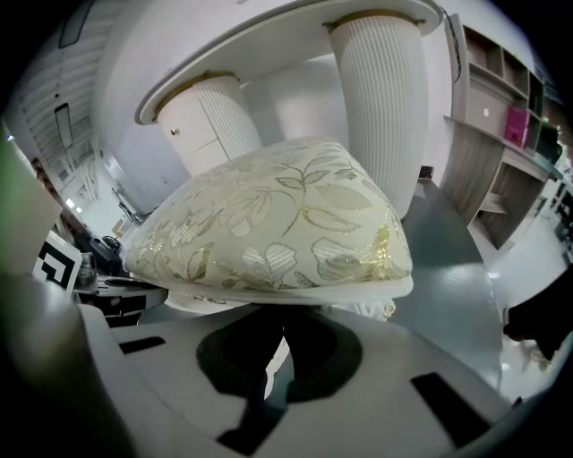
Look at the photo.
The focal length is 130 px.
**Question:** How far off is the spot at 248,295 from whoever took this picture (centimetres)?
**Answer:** 8.5 centimetres

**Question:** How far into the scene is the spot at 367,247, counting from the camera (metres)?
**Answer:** 0.073 metres

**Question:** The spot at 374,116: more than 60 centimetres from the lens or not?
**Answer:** Nope

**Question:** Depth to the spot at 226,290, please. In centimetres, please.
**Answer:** 8.9 centimetres

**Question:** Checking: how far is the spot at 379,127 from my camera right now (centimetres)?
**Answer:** 28.8 centimetres

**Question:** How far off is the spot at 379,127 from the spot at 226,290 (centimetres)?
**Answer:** 50.5 centimetres

